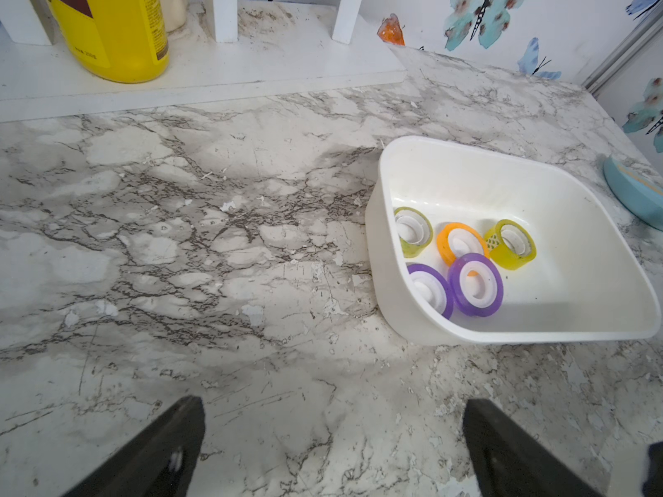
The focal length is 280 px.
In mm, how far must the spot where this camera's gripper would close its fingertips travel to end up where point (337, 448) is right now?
103

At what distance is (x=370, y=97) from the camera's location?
1.175ft

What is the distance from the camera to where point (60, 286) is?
0.173 metres

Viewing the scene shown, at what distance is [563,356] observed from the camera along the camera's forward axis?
0.256m

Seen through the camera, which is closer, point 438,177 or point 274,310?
point 274,310

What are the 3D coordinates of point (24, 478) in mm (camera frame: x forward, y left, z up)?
(133, 148, -104)

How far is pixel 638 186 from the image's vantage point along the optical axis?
0.406 metres

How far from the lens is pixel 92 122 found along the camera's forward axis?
0.232 metres

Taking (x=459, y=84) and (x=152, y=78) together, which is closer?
(x=152, y=78)

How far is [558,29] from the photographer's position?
1.700 ft

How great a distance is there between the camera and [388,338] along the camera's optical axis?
0.217 m

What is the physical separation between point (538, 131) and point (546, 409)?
1.321 feet

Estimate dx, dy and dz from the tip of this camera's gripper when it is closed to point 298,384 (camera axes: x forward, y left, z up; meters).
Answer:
(0.090, 0.023, -0.033)

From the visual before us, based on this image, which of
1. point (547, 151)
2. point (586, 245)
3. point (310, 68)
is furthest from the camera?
point (547, 151)

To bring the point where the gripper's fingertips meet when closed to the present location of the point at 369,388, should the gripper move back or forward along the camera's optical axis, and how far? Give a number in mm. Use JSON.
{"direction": "forward", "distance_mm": 101}

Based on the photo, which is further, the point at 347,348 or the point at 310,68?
the point at 310,68

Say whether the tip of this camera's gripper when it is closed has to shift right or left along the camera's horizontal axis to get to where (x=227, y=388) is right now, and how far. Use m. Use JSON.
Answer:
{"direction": "left", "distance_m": 0.065}

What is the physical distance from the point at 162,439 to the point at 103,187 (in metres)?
0.203

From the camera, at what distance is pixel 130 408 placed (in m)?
0.156

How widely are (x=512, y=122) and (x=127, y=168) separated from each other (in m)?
0.507

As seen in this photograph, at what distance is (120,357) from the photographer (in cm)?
16.5

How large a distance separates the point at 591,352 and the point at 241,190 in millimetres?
361

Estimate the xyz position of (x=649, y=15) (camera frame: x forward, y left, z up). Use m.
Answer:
(0.534, -0.604, 0.416)

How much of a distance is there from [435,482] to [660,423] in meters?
0.245

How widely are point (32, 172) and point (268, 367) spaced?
21.2 centimetres

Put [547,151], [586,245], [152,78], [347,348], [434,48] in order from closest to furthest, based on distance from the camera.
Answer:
1. [347,348]
2. [152,78]
3. [586,245]
4. [547,151]
5. [434,48]

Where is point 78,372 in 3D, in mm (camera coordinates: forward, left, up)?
(157, 143, -65)
